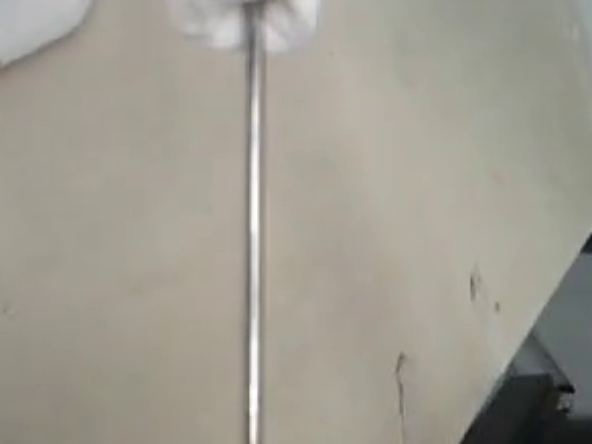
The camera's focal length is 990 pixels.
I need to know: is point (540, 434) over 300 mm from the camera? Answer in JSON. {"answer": true}
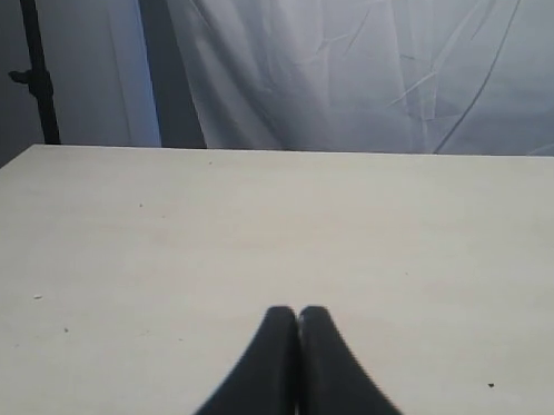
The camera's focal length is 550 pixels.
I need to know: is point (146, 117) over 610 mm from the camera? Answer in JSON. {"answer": true}
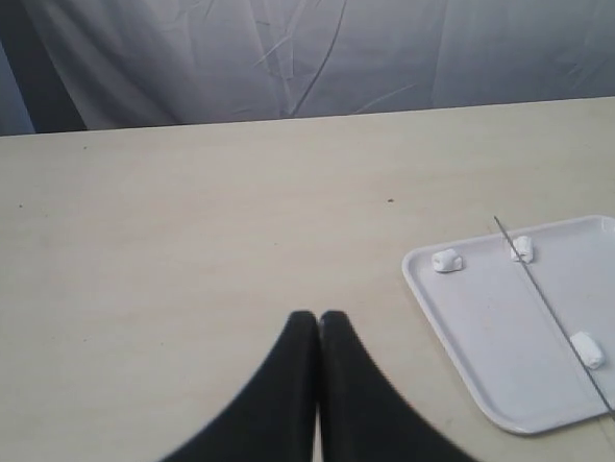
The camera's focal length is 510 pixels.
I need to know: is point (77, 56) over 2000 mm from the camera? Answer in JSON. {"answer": false}
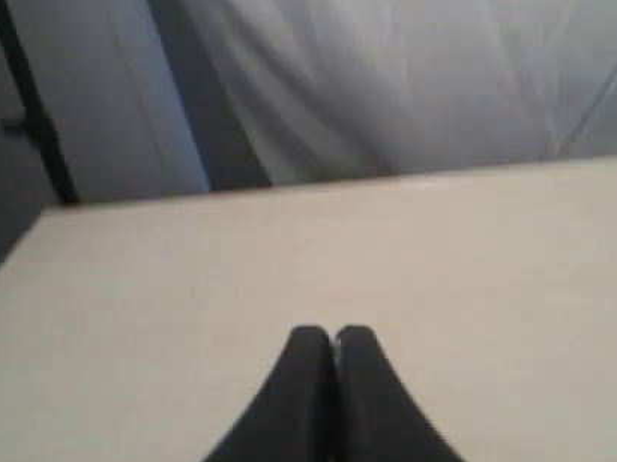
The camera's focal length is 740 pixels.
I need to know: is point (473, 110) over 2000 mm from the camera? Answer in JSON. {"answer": false}
